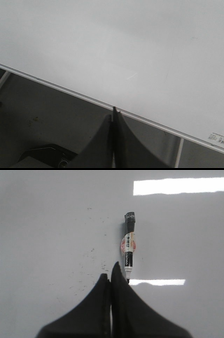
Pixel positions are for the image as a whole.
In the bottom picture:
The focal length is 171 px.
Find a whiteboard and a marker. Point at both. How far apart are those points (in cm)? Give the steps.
Whiteboard: pixel (52, 222), depth ≈ 36.1 cm
Marker: pixel (128, 245), depth ≈ 32.2 cm
Gap in the image plane ≈ 16.3 cm
Depth gap = 36.1 - 32.2 = 3.9 cm
Distance = sqrt(gap in the image plane^2 + depth gap^2) = sqrt(16.3^2 + 3.9^2) = 16.8 cm
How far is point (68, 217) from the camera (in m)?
0.36
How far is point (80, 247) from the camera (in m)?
0.35
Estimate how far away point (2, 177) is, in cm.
39.3
